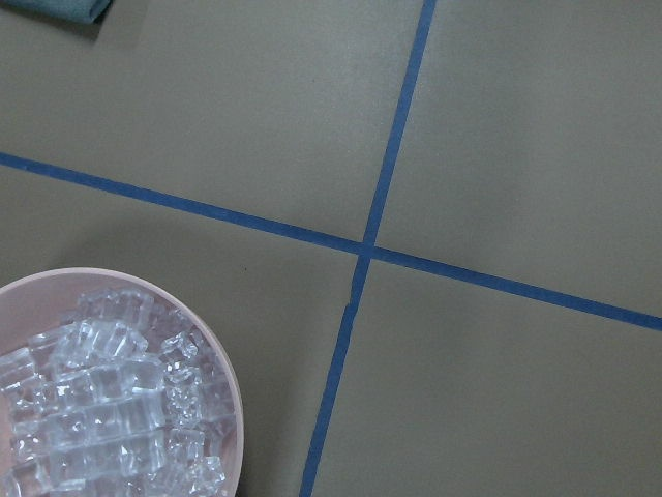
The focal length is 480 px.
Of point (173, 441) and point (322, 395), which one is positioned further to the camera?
point (322, 395)

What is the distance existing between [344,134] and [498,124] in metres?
0.12

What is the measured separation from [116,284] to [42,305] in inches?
2.38

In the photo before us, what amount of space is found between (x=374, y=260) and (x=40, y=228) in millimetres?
274

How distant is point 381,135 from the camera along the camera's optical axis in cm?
39.1

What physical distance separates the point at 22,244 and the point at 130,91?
154mm

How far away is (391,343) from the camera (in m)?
0.37

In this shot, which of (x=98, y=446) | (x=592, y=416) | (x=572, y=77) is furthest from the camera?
(x=572, y=77)

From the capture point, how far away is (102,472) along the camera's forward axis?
31.4cm

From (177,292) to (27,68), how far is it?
0.761 feet

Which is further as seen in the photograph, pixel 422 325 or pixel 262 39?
pixel 262 39

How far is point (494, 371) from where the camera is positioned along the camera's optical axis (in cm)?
37.0

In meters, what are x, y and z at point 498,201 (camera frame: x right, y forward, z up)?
(0.133, 0.383, 0.036)

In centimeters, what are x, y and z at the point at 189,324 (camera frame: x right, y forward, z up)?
(-9.7, 32.6, -5.3)

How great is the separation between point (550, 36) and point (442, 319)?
0.821 ft

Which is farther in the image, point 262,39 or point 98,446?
point 262,39

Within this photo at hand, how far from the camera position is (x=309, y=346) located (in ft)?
1.23

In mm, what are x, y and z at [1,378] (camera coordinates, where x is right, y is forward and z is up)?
(-226, 325, -90)

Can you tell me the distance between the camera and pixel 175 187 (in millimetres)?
391

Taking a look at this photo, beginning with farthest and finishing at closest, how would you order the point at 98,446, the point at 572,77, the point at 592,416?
the point at 572,77, the point at 592,416, the point at 98,446

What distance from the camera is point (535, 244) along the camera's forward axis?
0.38m

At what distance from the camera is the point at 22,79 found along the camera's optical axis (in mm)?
403

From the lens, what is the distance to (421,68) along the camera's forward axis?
39.5 cm
